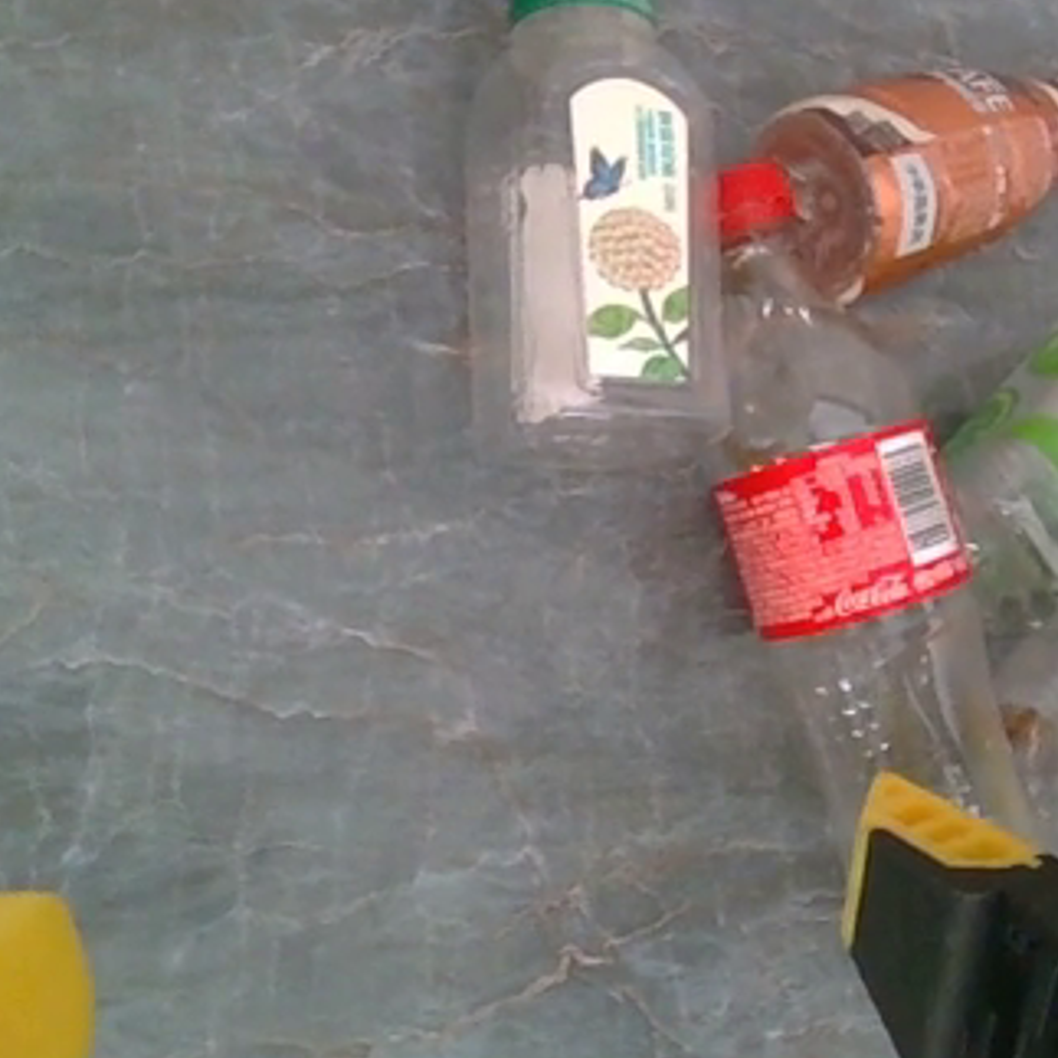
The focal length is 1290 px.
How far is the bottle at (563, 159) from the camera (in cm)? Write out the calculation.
True span: about 6.1 cm
Edge pixels: (470, 163), (709, 153)
Span in the image = sqrt((709 - 470)^2 + (163 - 153)^2) = 239 px
Depth = focal length * true span / span in the image = 1290 * 6.1 / 239 = 32.9 cm
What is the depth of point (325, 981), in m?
0.310
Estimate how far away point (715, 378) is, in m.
0.327
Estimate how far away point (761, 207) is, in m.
0.351
